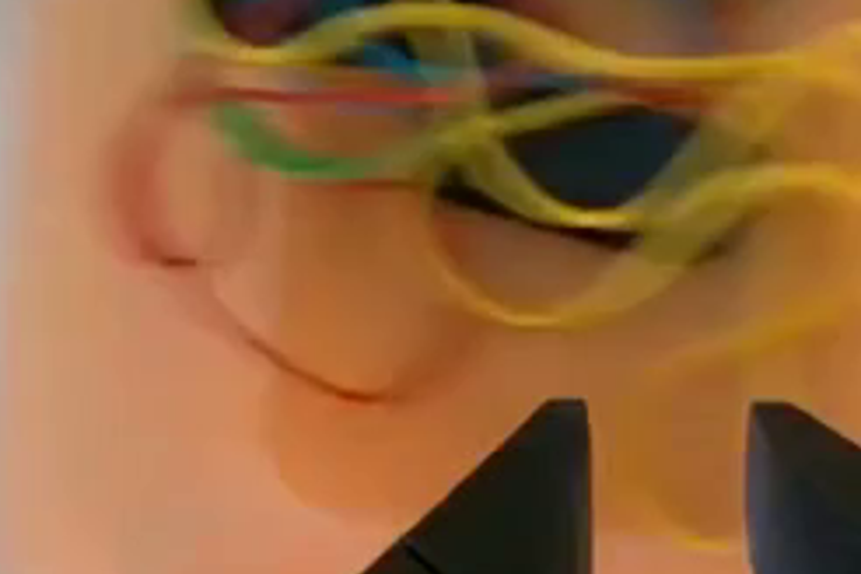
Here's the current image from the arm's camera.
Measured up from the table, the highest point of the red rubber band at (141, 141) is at 4 centimetres.
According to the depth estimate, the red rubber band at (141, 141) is 21 centimetres from the camera.
